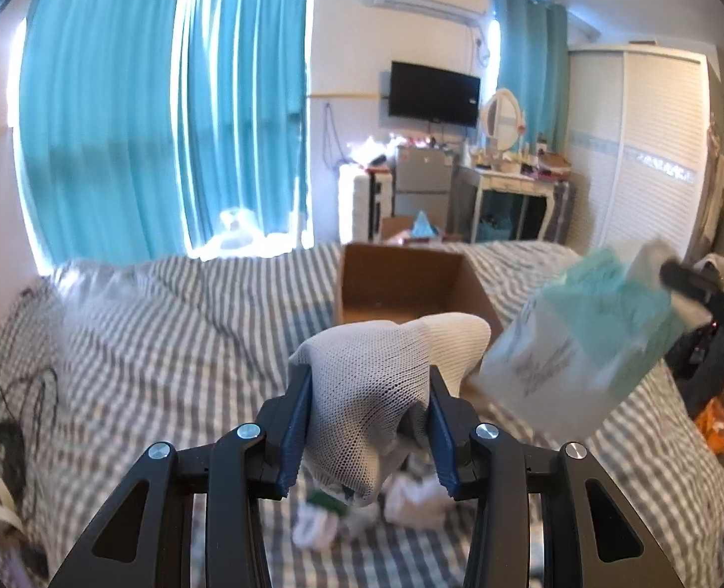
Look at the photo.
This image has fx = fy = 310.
The surface at (334, 33) and the surface at (150, 309) differ in depth, and the closer of them is the surface at (150, 309).
The distance separating the surface at (189, 382) and the surface at (184, 386) is roughly 0.01 meters.
Of the surface at (276, 546) and the surface at (234, 102), the one farther from the camera is the surface at (234, 102).
